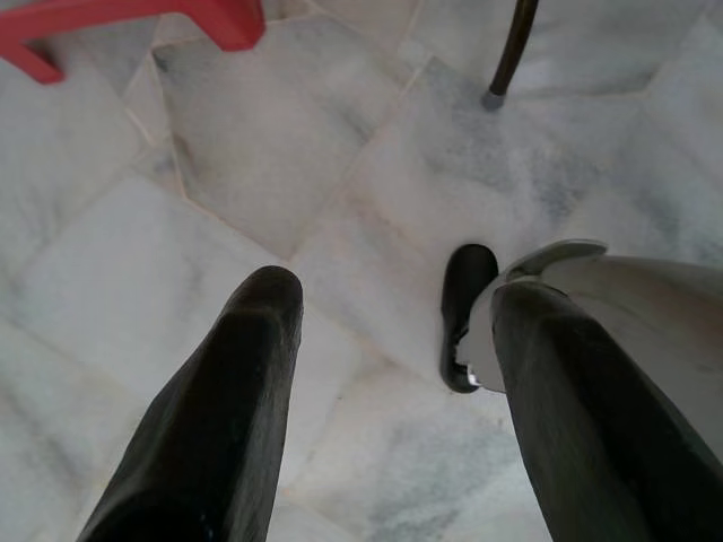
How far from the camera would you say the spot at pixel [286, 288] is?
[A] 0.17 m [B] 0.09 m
B
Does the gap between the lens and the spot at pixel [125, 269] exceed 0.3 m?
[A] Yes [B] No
A
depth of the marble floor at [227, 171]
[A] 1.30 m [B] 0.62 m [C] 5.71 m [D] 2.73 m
B
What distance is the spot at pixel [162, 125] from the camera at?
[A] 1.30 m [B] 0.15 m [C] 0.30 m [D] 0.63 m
D
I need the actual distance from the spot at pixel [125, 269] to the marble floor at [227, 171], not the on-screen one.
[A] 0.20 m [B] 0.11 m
A
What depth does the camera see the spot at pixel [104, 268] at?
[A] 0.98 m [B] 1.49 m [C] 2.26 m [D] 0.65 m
D
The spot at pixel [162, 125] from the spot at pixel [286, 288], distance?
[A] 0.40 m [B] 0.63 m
B
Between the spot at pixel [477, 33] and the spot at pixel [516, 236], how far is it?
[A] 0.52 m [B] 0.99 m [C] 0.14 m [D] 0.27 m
D
